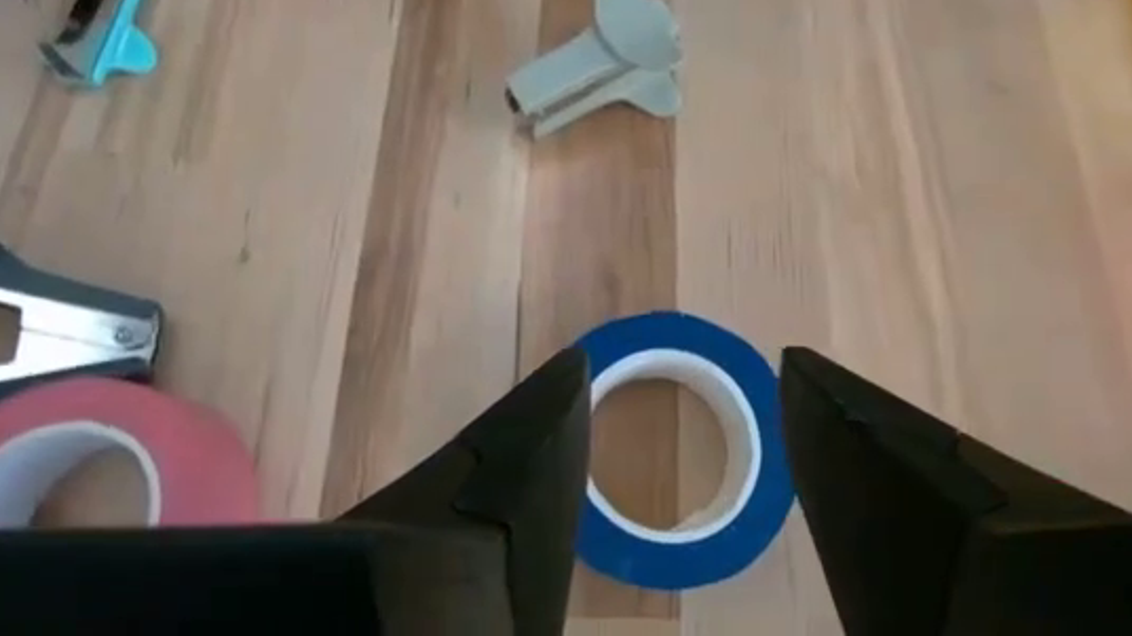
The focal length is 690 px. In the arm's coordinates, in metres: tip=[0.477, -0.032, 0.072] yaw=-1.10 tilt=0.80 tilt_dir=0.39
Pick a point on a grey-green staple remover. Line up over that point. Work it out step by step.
Grey-green staple remover: pixel (600, 64)
Spot straight below the gripper: (648, 450)
Error right in the image ≈ -0.015 m
Error up in the image ≈ 0.102 m
Image right, in the arm's axes = (cos(yaw), sin(yaw)) = (cos(-1.10), sin(-1.10)) = (0.454, -0.891)
Image up, in the arm's axes = (-sin(yaw), cos(yaw)) = (0.891, 0.454)
Move = error right × image right + error up × image up = -0.015 × (0.454, -0.891) + 0.102 × (0.891, 0.454) = (0.084, 0.060) m
New position = tip + move = (0.477, -0.032) + (0.084, 0.060) = (0.561, 0.028) m
Distance to move = √(0.084² + 0.060²) = 0.103 m
Lined up before moving (within 0.02 m)? 0.103 ≥ 0.02, so no
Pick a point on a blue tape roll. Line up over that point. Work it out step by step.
Blue tape roll: pixel (668, 444)
Spot straight below the gripper: (648, 450)
Error right in the image ≈ 0.005 m
Error up in the image ≈ 0.002 m
Image right, in the arm's axes = (cos(yaw), sin(yaw)) = (cos(-1.10), sin(-1.10)) = (0.454, -0.891)
Image up, in the arm's axes = (-sin(yaw), cos(yaw)) = (0.891, 0.454)
Move = error right × image right + error up × image up = 0.005 × (0.454, -0.891) + 0.002 × (0.891, 0.454) = (0.004, -0.004) m
New position = tip + move = (0.477, -0.032) + (0.004, -0.004) = (0.481, -0.036) m
Distance to move = √(0.004² + (-0.004)²) = 0.006 m
Lined up before moving (within 0.02 m)? 0.006 < 0.02, so yes
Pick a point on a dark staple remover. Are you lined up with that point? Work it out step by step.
Dark staple remover: pixel (36, 307)
Spot straight below the gripper: (648, 450)
Error right in the image ≈ -0.146 m
Error up in the image ≈ 0.027 m
Image right, in the arm's axes = (cos(yaw), sin(yaw)) = (cos(-1.10), sin(-1.10)) = (0.454, -0.891)
Image up, in the arm's axes = (-sin(yaw), cos(yaw)) = (0.891, 0.454)
Move = error right × image right + error up × image up = -0.146 × (0.454, -0.891) + 0.027 × (0.891, 0.454) = (-0.042, 0.142) m
New position = tip + move = (0.477, -0.032) + (-0.042, 0.142) = (0.435, 0.110) m
Distance to move = √((-0.042)² + 0.142²) = 0.148 m
Lined up (within 0.02 m)? 0.148 ≥ 0.02, so no
